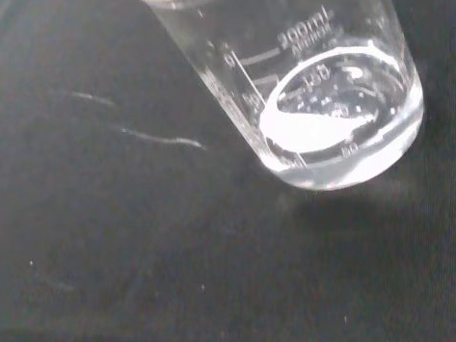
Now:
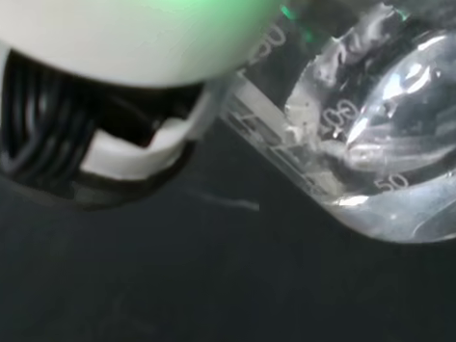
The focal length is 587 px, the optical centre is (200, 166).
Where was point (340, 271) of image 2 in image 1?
[292, 210]
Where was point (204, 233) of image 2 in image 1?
[136, 175]
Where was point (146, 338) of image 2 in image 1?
[65, 298]
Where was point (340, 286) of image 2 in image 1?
[292, 227]
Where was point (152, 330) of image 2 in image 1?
[73, 289]
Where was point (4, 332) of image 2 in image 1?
out of view
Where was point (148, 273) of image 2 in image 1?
[71, 223]
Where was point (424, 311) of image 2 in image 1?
[391, 252]
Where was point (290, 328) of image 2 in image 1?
[233, 279]
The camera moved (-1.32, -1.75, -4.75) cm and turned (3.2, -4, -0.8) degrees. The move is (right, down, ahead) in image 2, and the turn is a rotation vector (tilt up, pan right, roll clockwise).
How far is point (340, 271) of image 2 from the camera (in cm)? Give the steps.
Same point in image 1: (292, 210)
Lens distortion: small
Corrected for the turn = (292, 210) rotated by (-3.2, 4, 0.8) degrees = (334, 246)
Parallax in y = 246 - 271 = -25 px
Pixels from centre = 246 - 166 = 80 px
Depth = (focal length * move down - pixels from centre * move ahead) / parallax = (587 * (-1.75) - 80 * (-4.75)) / (-25) = (-1027.25 - (-380)) / (-25) = -647.25 / (-25) = 25.9 cm
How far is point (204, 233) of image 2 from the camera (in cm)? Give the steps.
Same point in image 1: (136, 175)
Lens distortion: small
Corrected for the turn = (136, 175) rotated by (-3.2, 4, 0.8) degrees = (177, 207)
Parallax in x = 177 - 204 = -27 px
Pixels from centre = 177 - 200 = -23 px
Depth = (focal length * move right - pixels from centre * move ahead) / parallax = (587 * (-1.32) - (-23) * (-4.75)) / (-27) = (-774.84 - 109.25) / (-27) = -884.09 / (-27) = 32.7 cm
